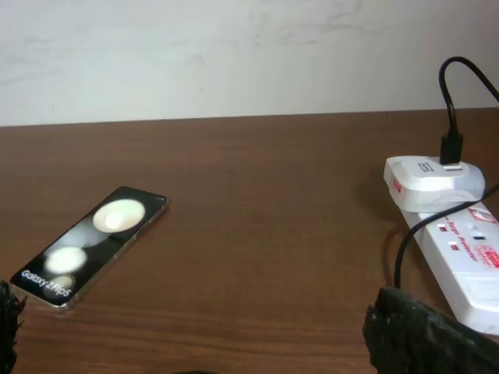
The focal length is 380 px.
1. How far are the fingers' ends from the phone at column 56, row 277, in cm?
27.8
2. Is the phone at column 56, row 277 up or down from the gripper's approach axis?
down
